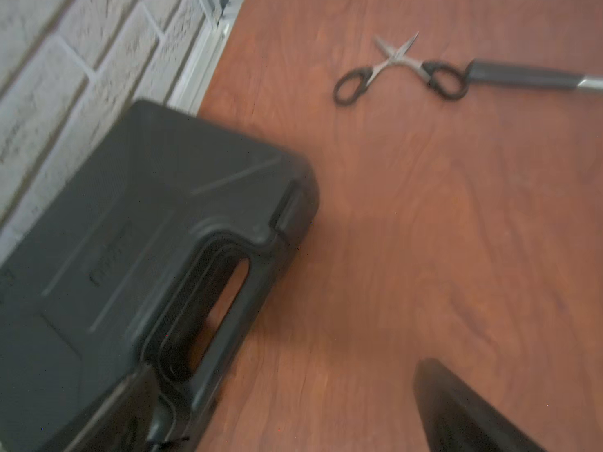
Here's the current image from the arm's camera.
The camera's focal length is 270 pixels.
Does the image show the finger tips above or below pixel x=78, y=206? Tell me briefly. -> The finger tips appear below pixel x=78, y=206 in the image.
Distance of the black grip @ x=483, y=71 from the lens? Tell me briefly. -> 24.9 centimeters or so.
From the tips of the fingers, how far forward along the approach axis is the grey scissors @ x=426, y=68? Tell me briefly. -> 23.9 centimeters.
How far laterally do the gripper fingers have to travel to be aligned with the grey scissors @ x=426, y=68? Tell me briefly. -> For the grey scissors @ x=426, y=68: 13.6 centimeters to the right.
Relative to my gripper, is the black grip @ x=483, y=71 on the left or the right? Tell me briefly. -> It's right for the black grip @ x=483, y=71.
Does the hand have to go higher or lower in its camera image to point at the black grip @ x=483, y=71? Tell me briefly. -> Camera frame says up.
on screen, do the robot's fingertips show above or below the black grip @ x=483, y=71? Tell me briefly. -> In the shot, the robot's fingertips are below the black grip @ x=483, y=71.
